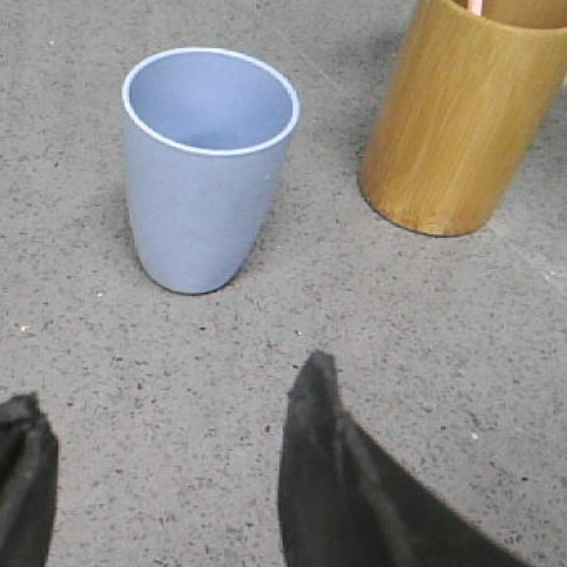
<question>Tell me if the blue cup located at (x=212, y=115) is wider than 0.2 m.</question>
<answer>No.</answer>
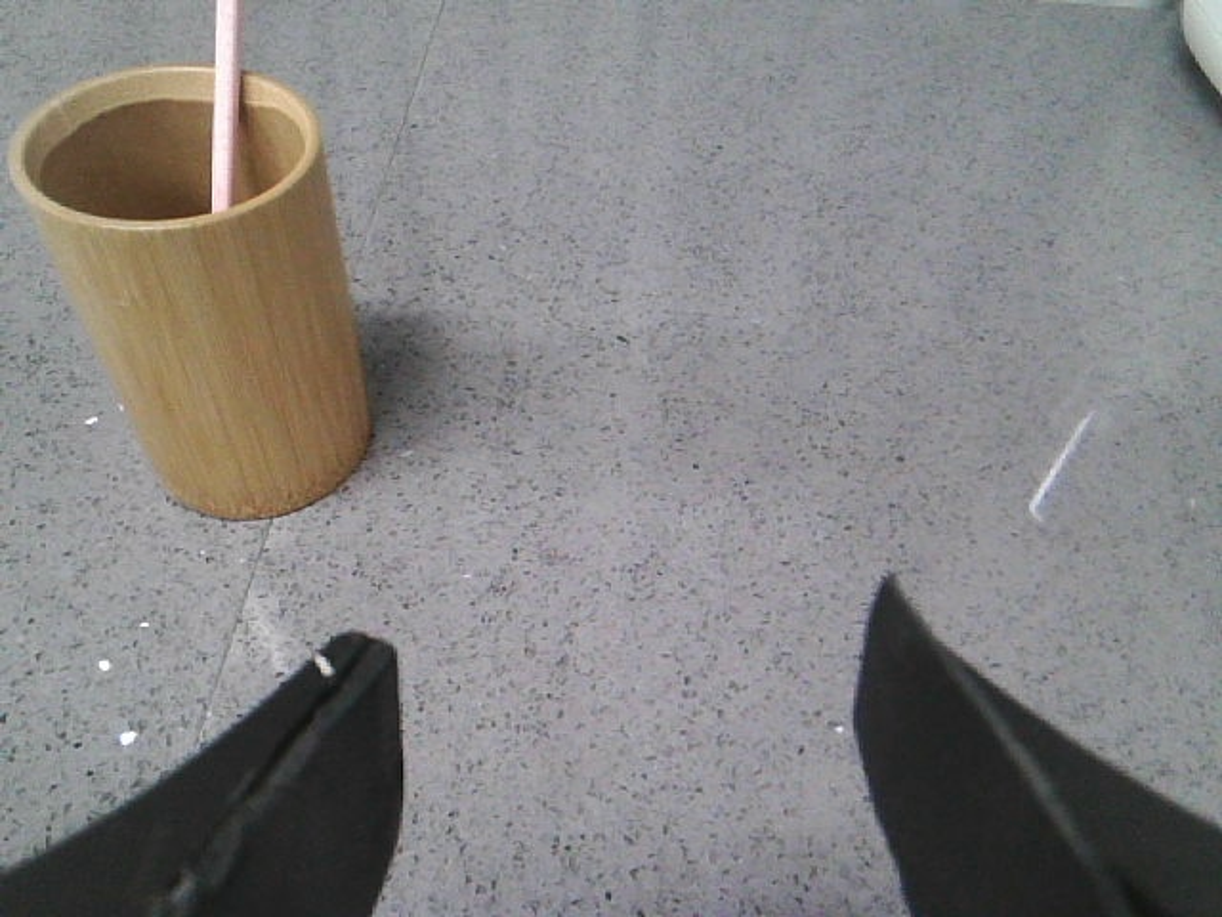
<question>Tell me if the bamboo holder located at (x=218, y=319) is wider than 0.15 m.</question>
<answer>No.</answer>
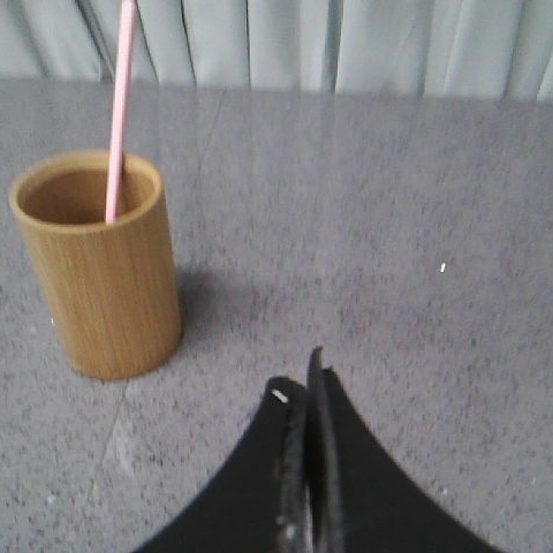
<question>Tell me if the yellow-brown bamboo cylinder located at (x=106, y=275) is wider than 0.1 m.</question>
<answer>No.</answer>
